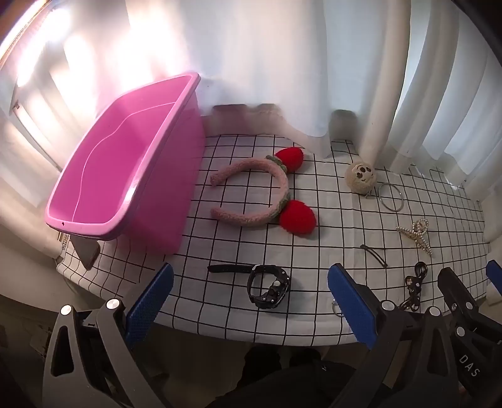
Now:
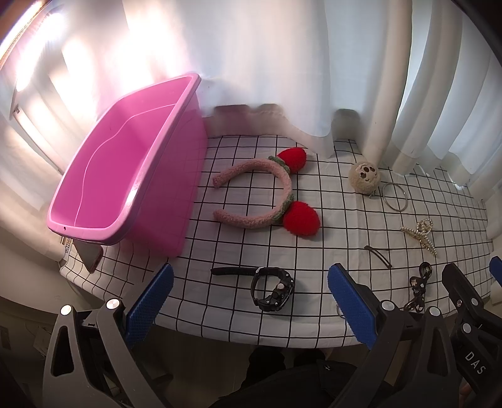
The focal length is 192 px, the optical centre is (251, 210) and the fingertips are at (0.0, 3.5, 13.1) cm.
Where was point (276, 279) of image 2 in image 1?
[272, 277]
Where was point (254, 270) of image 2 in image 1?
[251, 267]
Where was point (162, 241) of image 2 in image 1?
[160, 237]
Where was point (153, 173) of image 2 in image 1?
[152, 170]
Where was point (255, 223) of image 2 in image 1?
[252, 221]
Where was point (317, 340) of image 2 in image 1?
[313, 338]
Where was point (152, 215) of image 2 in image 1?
[151, 212]
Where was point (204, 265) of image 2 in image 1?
[201, 263]
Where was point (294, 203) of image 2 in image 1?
[291, 202]
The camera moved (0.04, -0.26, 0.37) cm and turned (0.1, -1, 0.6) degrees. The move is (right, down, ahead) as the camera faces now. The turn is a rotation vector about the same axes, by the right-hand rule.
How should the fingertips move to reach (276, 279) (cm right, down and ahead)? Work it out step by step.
In image 1: (272, 277)
Lens distortion: small
With the camera's turn undone = (272, 277) rotated by (-0.1, 1, -0.6) degrees = (276, 277)
Disparity in y = 277 − 279 = -2 px, too small to triangulate
Depth by eye ≈ 30.7 cm
Right of the camera ≈ 4.2 cm
Down from the camera ≈ 11.7 cm
From the fingertips = (right, down, depth) − fingertips = (4.2, 11.7, 30.7) − (0.0, 3.5, 13.1) = (4.2, 8.2, 17.6) cm
Between the fingers? no
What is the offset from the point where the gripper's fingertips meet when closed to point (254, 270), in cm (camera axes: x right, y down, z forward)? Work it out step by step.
In image 1: (251, 267)
Lens distortion: small
With the camera's turn undone = (251, 267) rotated by (-0.1, 1, -0.6) degrees = (255, 267)
Disparity in y = 267 − 270 = -3 px, too small to triangulate
Depth by eye ≈ 30.9 cm
Right of the camera ≈ 0.5 cm
Down from the camera ≈ 10.0 cm
From the fingertips = (right, down, depth) − fingertips = (0.5, 10.0, 30.9) − (0.0, 3.5, 13.1) = (0.5, 6.5, 17.8) cm
Between the fingers? no
